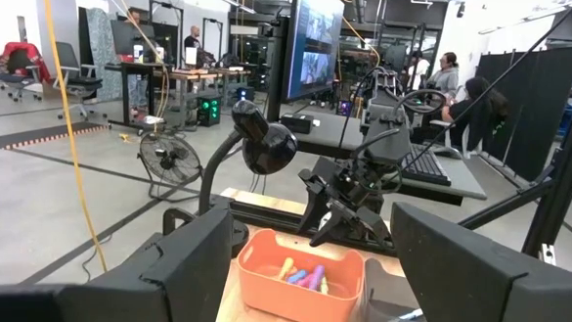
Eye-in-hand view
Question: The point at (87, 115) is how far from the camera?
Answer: 5.06 meters

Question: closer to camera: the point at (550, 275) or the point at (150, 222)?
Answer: the point at (550, 275)

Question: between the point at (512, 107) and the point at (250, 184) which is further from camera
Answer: the point at (512, 107)

